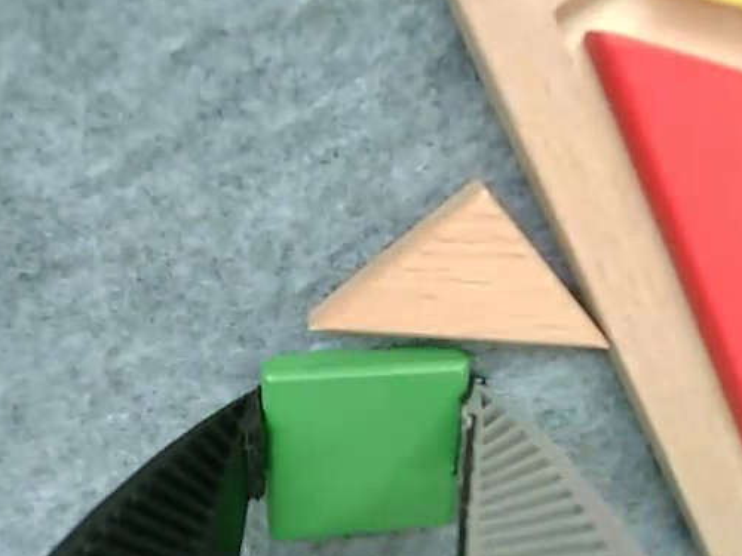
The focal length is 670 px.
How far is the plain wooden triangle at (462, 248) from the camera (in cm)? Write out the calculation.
Real size ~ 2.4 cm
Opposite edges: (457, 338), (467, 184)
Size in the image = sqrt((467 - 457)**2 + (338 - 184)**2) = 154 px
Distance from the camera = focal length * real size / size in the image = 670 * 2.4 / 154 = 10.4 cm
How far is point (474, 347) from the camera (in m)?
0.12
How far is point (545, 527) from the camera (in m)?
0.09
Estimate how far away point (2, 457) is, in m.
0.13
